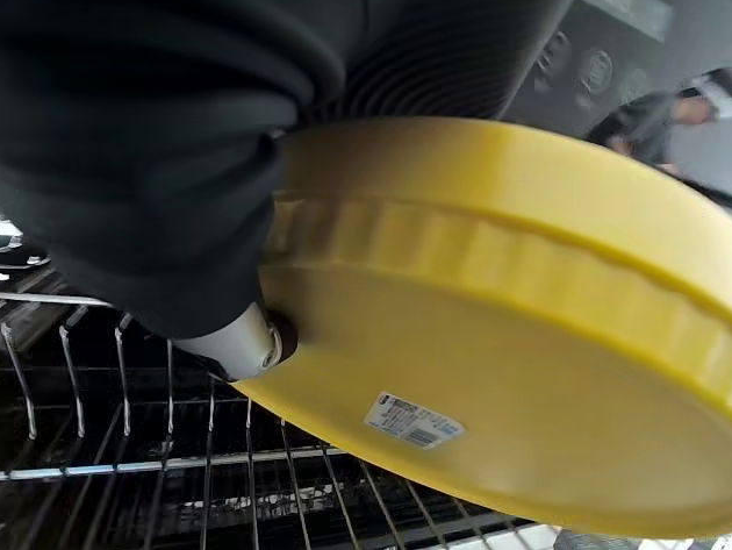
1. The spot at (447, 333): less than 20cm from camera? Reply YES or NO.
YES
2. So which is further, the spot at (695, 295) or the spot at (508, 455)?
Probably the spot at (508, 455).
3. How much distance separates the camera from the spot at (638, 490)?
Roughly 15.4cm from the viewpoint.
4. The spot at (345, 149) — depth?
The depth is 8.3cm.
5. Are the camera and the spot at (509, 313) more than 4cm apart? Reply YES or NO.
YES
6. Camera-to-spot at (630, 171) range?
About 7.2cm.
